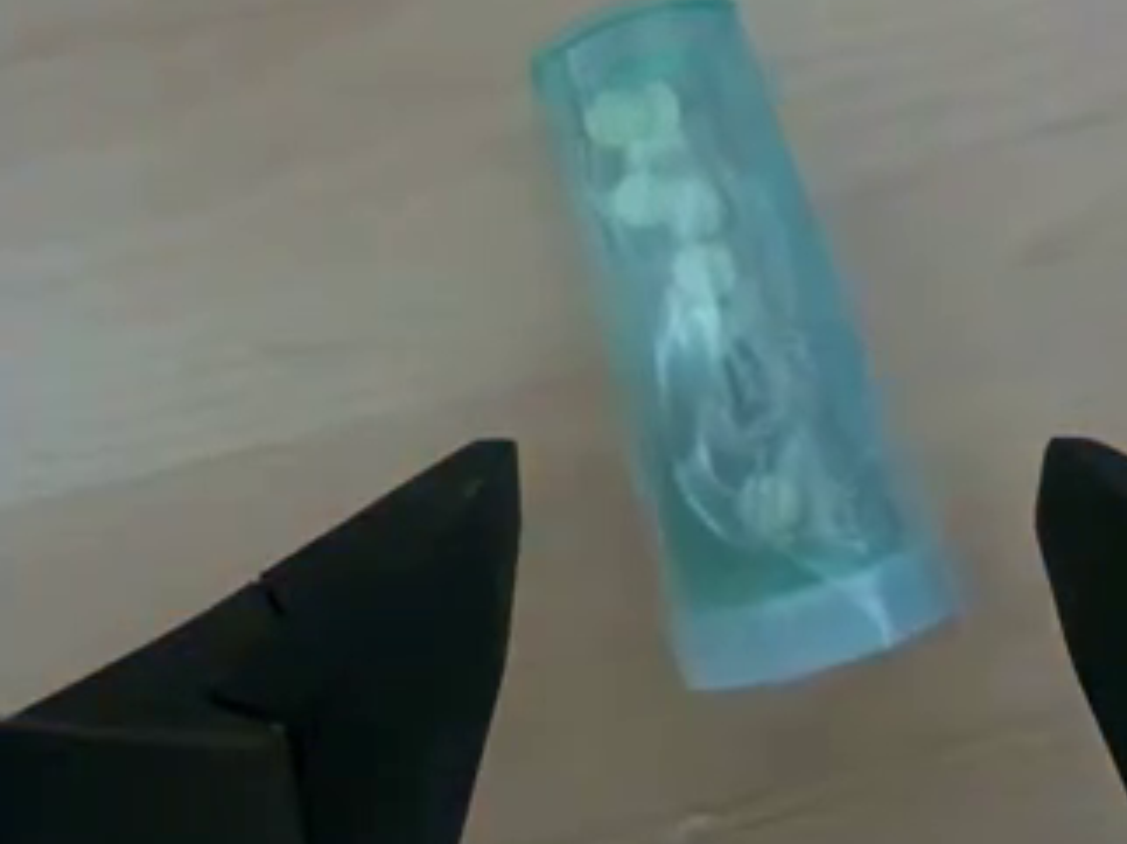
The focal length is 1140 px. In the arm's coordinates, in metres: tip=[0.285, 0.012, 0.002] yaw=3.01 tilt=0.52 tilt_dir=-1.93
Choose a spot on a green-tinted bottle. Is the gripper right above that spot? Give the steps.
Green-tinted bottle: at (740, 341)
Where the gripper would land: (768, 494)
Error right in the image: about -0.002 m
Error up in the image: about 0.015 m
Image right, in the arm's axes = (cos(yaw), sin(yaw)) = (cos(3.01), sin(3.01)) = (-0.991, 0.131)
Image up, in the arm's axes = (-sin(yaw), cos(yaw)) = (-0.131, -0.991)
Move = error right * image right + error up * image up = -0.002 * (-0.991, 0.131) + 0.015 * (-0.131, -0.991) = (0.000, -0.015) m
Target = tip + move = (0.285, 0.012) + (0.000, -0.015) = (0.285, -0.003) m
Length of the move = sqrt(0.000^2 + (-0.015)^2) = 0.015 m
Lined up (within 0.02 m)? 0.015 < 0.02, so yes
